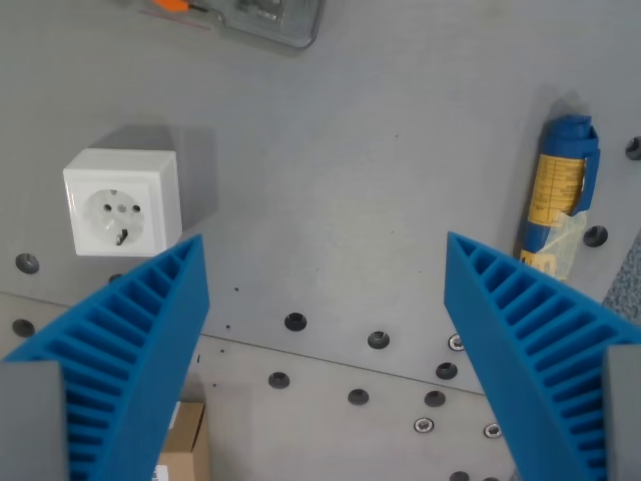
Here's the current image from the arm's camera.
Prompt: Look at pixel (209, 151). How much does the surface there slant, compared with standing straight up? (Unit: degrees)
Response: 90°

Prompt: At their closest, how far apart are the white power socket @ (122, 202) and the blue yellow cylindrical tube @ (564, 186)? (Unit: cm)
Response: 24.7 centimeters

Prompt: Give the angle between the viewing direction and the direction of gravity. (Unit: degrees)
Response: 25°

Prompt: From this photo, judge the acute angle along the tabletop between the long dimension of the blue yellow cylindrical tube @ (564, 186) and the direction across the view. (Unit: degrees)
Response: 86°

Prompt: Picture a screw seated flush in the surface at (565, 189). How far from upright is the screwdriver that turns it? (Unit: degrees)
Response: 12°

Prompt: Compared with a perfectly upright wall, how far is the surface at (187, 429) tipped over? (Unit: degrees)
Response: 1°

